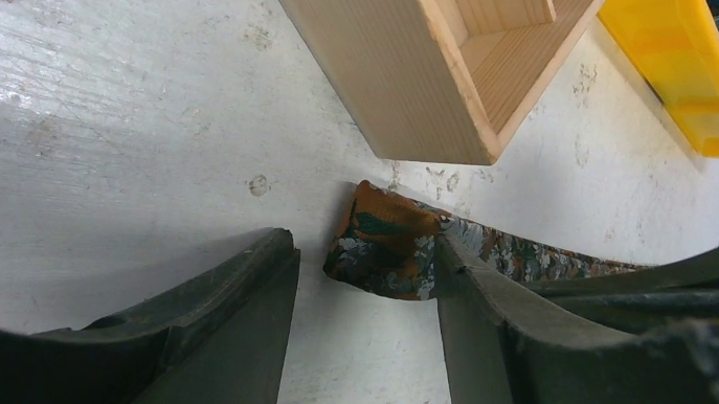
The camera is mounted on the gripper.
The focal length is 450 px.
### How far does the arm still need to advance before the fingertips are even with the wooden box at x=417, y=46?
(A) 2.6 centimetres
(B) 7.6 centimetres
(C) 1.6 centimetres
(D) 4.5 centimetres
A

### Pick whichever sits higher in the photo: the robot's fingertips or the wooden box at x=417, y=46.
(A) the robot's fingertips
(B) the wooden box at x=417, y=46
B

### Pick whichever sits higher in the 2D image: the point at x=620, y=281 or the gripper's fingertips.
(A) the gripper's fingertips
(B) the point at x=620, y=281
A

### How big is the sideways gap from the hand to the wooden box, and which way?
1.6 centimetres right

